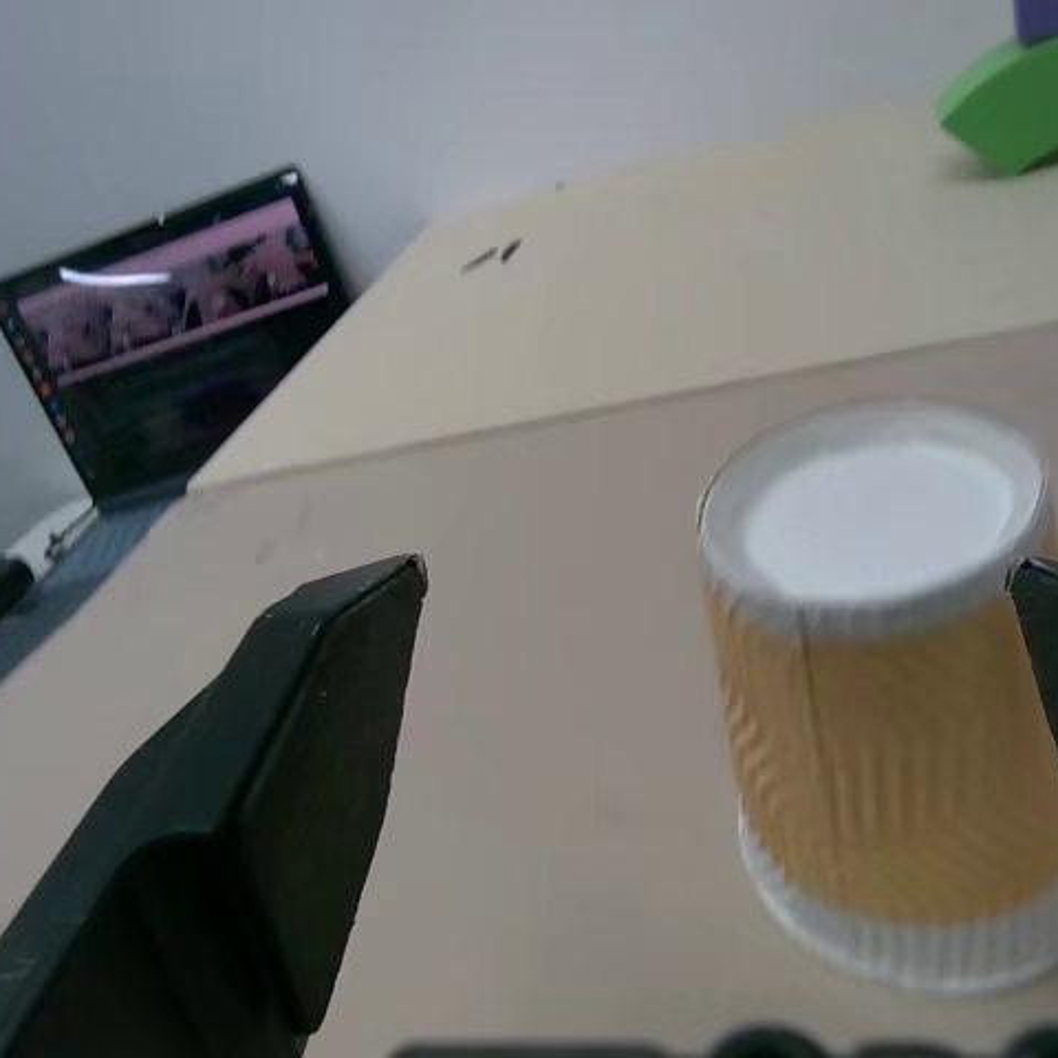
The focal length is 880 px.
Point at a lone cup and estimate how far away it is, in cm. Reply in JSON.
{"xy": [904, 684], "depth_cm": 11.9}
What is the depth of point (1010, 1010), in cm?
14.5
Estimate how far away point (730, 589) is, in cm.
12.4
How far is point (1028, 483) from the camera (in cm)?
12.3
